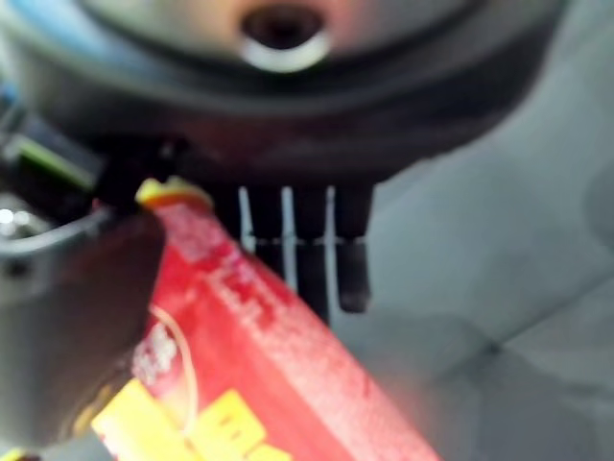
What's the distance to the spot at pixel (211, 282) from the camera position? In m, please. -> 0.07 m.
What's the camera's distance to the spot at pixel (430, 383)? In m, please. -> 0.27 m.
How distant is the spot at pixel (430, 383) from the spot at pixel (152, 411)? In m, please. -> 0.26 m.
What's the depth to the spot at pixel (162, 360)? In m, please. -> 0.07 m.
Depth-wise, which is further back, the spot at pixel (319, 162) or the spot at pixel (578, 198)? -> The spot at pixel (578, 198).
